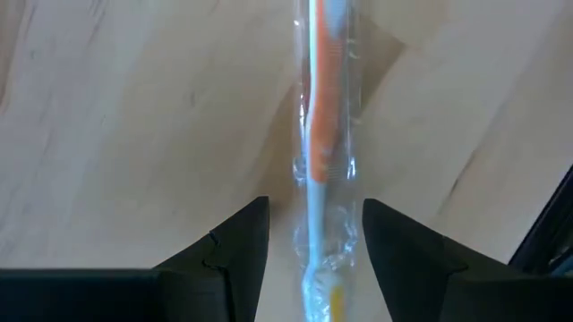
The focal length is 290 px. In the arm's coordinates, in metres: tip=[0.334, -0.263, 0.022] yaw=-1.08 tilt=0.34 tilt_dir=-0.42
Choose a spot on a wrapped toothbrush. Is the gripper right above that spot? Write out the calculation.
Wrapped toothbrush: at (322, 134)
Going straight down, the gripper lands at: (306, 206)
Offset right in the picture ≈ 0.004 m
Offset up in the picture ≈ 0.029 m
Picture right, in the arm's axes = (cos(yaw), sin(yaw)) = (cos(-1.08), sin(-1.08)) = (0.471, -0.882)
Picture up, in the arm's axes = (-sin(yaw), cos(yaw)) = (0.882, 0.471)
Move = offset right × picture right + offset up × picture up = 0.004 × (0.471, -0.882) + 0.029 × (0.882, 0.471) = (0.027, 0.010) m
Target = tip + move = (0.334, -0.263) + (0.027, 0.010) = (0.361, -0.253) m
Length of the move = √(0.027² + 0.010²) = 0.029 m
Lined up (within 0.02 m)? 0.029 ≥ 0.02, so no
